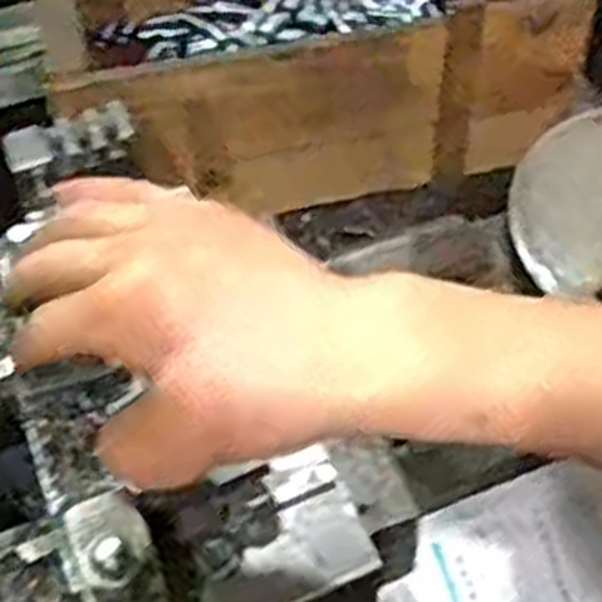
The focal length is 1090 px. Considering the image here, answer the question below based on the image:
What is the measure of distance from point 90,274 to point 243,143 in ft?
1.217

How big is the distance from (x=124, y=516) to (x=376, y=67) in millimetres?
387

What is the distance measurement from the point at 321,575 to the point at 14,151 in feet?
0.979

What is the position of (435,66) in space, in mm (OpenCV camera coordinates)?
(89, -154, 706)

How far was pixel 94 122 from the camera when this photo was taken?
1.992ft

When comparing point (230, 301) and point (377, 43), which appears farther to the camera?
point (377, 43)

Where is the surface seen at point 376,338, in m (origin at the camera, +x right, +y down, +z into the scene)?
(0.023, 0.012, 0.344)

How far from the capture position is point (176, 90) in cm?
68.4

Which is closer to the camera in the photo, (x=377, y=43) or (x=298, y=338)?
(x=298, y=338)

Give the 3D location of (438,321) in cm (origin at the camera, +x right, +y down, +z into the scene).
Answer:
(4.3, 0.6, 34.5)

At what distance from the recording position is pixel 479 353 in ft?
1.114

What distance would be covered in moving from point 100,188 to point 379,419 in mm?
131

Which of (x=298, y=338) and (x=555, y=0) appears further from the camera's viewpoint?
(x=555, y=0)

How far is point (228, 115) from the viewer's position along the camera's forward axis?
27.85 inches

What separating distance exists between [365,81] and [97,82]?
17.3cm

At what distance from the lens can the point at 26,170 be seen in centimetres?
59.5

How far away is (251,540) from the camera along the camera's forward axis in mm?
442

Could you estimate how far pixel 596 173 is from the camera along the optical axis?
625 mm

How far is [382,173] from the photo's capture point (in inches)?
30.77

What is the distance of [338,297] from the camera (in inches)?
13.72

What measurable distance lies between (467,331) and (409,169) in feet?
1.495
